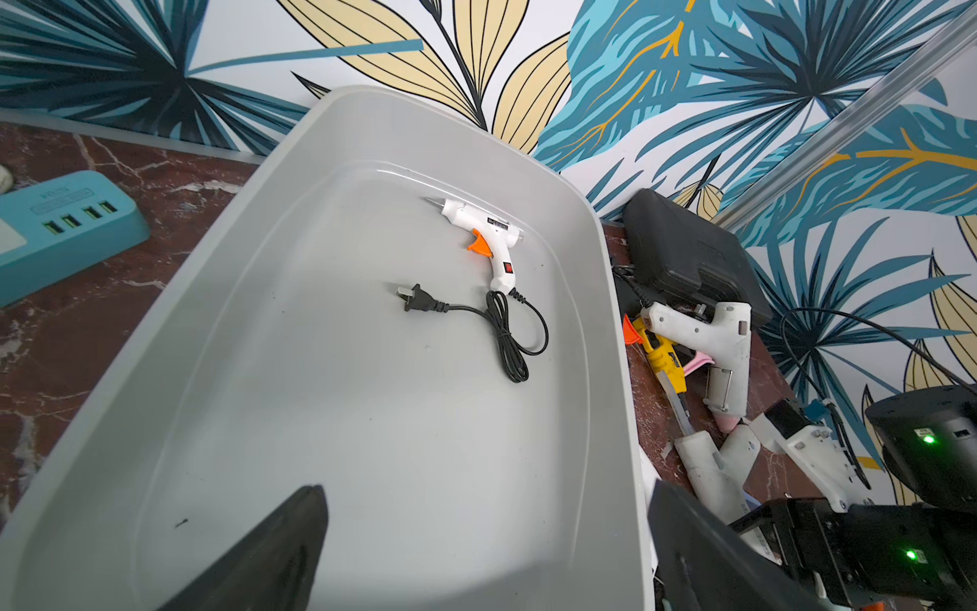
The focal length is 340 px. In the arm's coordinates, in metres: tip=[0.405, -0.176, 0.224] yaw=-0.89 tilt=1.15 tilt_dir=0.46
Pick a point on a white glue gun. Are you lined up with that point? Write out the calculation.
White glue gun: pixel (496, 234)
Where the gripper would land if lowered vertically: (364, 543)
Offset right in the picture ≈ 0.091 m
Offset up in the picture ≈ 0.302 m
Picture right, in the arm's axes = (cos(yaw), sin(yaw)) = (cos(-0.89), sin(-0.89)) = (0.629, -0.777)
Picture up, in the arm's axes = (-sin(yaw), cos(yaw)) = (0.777, 0.629)
Move = offset right × picture right + offset up × picture up = 0.091 × (0.629, -0.777) + 0.302 × (0.777, 0.629) = (0.292, 0.119) m
Target = tip + move = (0.405, -0.176) + (0.292, 0.119) = (0.697, -0.057) m
Distance to move = √(0.292² + 0.119²) = 0.315 m
Lined up (within 0.02 m)? 0.315 ≥ 0.02, so no
